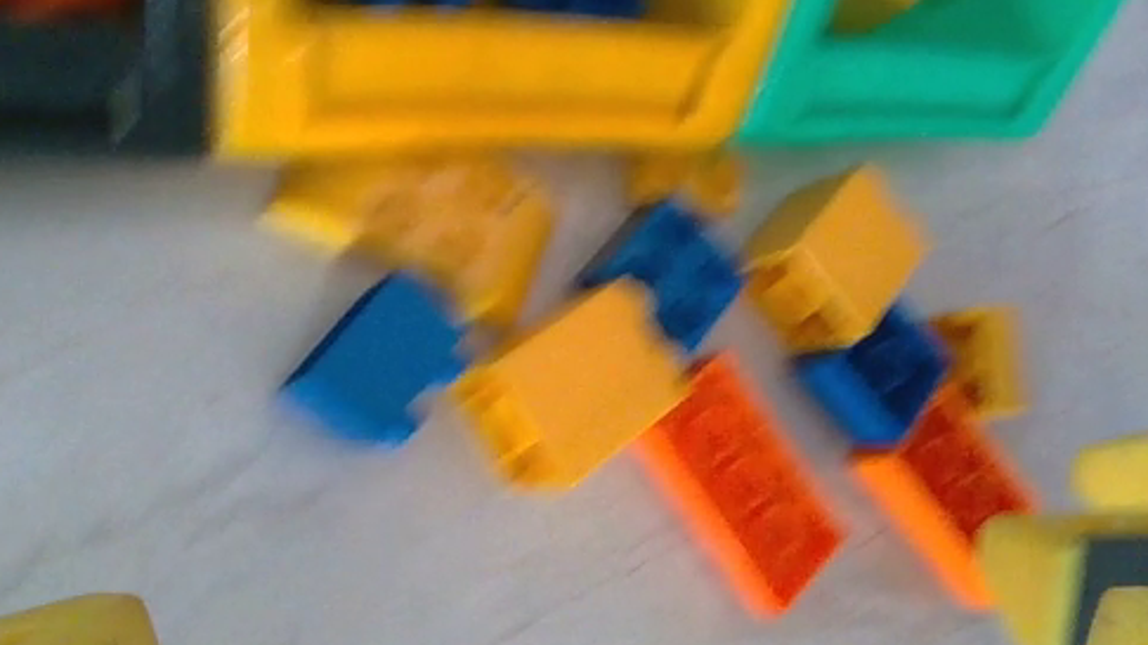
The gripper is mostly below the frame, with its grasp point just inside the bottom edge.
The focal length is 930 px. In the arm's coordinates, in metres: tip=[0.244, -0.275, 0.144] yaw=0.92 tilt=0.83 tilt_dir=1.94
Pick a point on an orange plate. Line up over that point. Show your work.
Orange plate: pixel (716, 454)
Going straight down, the gripper lands at: (323, 568)
Gap right in the image: about 0.095 m
Gap up in the image: about 0.026 m
Image right, in the arm's axes = (cos(yaw), sin(yaw)) = (cos(0.92), sin(0.92)) = (0.606, 0.796)
Image up, in the arm's axes = (-sin(yaw), cos(yaw)) = (-0.796, 0.606)
Move = gap right * image right + gap up * image up = 0.095 * (0.606, 0.796) + 0.026 * (-0.796, 0.606) = (0.037, 0.091) m
New position = tip + move = (0.244, -0.275) + (0.037, 0.091) = (0.281, -0.184) m
Length of the move = sqrt(0.037^2 + 0.091^2) = 0.098 m
Already lined up (within 0.02 m)? 0.098 >= 0.02, so no
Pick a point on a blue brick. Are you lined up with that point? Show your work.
Blue brick: pixel (393, 348)
Going straight down, the gripper lands at: (323, 568)
Gap right in the image: about 0.004 m
Gap up in the image: about 0.044 m
Image right, in the arm's axes = (cos(yaw), sin(yaw)) = (cos(0.92), sin(0.92)) = (0.606, 0.796)
Image up, in the arm's axes = (-sin(yaw), cos(yaw)) = (-0.796, 0.606)
Move = gap right * image right + gap up * image up = 0.004 * (0.606, 0.796) + 0.044 * (-0.796, 0.606) = (-0.033, 0.030) m
New position = tip + move = (0.244, -0.275) + (-0.033, 0.030) = (0.211, -0.245) m
Length of the move = sqrt((-0.033)^2 + 0.030^2) = 0.045 m
Lined up (within 0.02 m)? 0.045 >= 0.02, so no
